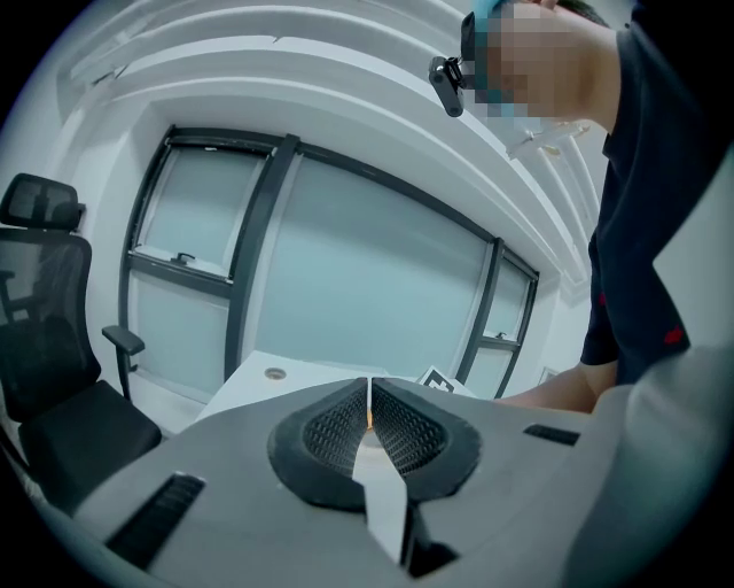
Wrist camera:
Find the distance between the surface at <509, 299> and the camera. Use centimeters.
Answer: ~150.7 cm
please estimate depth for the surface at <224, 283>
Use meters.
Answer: ~0.755 m
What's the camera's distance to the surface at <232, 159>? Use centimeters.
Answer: ~71.9 cm
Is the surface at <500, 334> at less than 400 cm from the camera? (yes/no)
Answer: yes
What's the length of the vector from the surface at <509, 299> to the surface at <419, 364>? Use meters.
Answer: ~1.201 m
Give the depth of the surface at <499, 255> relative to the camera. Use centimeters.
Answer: ~128.1 cm
